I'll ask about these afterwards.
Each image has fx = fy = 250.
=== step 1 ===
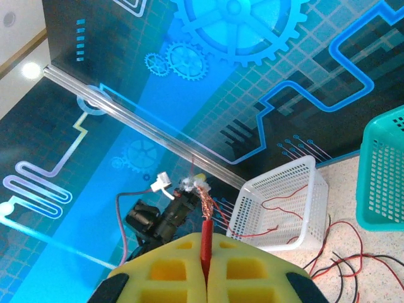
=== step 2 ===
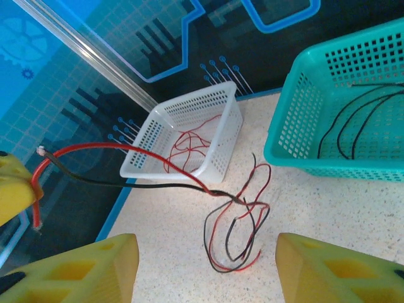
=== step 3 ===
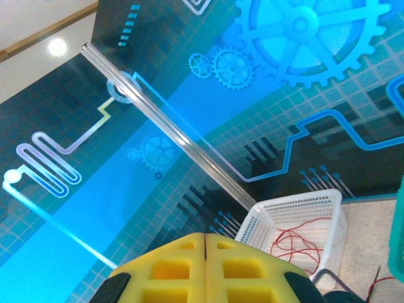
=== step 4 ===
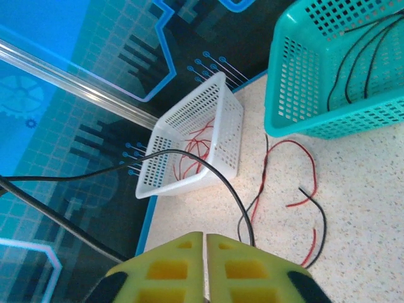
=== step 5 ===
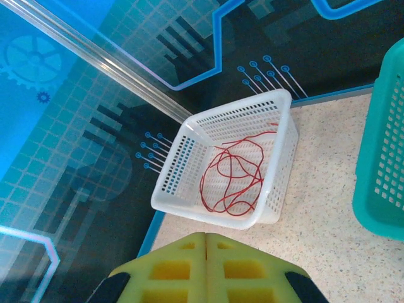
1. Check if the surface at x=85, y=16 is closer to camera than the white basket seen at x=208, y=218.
no
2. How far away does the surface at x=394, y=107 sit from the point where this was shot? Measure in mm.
about 307mm
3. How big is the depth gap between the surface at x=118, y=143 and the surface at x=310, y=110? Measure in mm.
about 224mm
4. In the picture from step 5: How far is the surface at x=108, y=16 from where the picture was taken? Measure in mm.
about 555mm
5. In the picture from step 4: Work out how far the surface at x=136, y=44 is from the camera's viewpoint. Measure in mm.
about 640mm
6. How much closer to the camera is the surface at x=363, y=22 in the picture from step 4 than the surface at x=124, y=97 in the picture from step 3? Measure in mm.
528mm
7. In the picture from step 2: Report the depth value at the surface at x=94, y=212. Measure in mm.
about 822mm
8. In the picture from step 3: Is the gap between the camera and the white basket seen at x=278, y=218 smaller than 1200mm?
yes
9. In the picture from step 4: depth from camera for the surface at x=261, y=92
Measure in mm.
about 583mm
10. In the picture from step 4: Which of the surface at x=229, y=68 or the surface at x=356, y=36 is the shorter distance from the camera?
the surface at x=356, y=36
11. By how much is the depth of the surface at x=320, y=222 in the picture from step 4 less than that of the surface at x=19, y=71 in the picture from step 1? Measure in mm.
2131mm
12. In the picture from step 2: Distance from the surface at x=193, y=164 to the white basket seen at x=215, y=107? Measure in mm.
about 166mm
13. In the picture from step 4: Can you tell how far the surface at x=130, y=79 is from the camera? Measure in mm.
about 774mm
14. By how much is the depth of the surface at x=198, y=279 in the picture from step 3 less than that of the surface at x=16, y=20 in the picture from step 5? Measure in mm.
536mm
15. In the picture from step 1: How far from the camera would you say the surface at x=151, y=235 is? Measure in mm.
about 591mm
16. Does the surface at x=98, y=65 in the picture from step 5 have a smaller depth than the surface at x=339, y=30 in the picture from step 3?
no
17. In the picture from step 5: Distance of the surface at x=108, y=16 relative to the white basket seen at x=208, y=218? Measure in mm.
about 496mm
